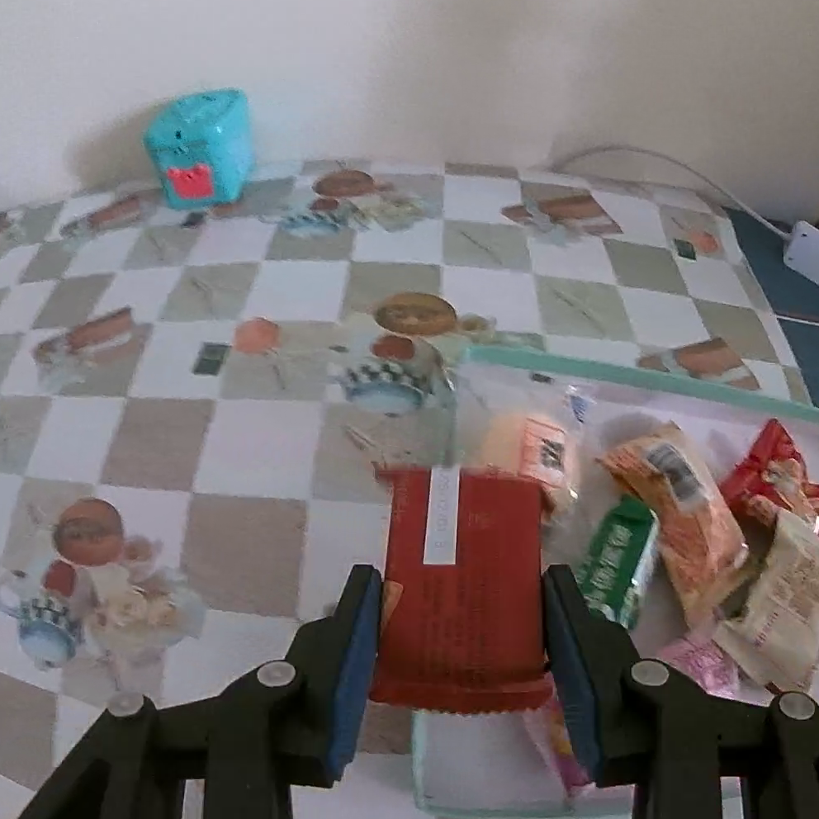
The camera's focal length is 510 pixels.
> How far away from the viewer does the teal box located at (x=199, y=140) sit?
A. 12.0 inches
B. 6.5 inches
A
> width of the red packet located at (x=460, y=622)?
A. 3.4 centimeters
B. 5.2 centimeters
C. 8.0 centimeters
A
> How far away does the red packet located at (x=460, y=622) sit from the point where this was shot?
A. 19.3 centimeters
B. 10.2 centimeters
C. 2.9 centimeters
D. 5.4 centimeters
B
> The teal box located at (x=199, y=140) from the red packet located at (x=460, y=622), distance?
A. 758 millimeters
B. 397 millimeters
B
